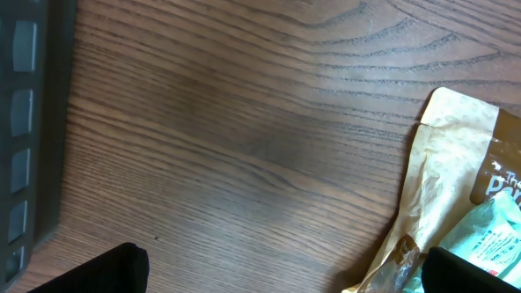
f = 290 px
Counting only the direction the gripper points, the snack bag at [484, 154] is ahead of the jaw tips by 10.0 cm.
Measured left/right from the fingertips, the snack bag at [484, 154] sits 13.6 cm to the right.
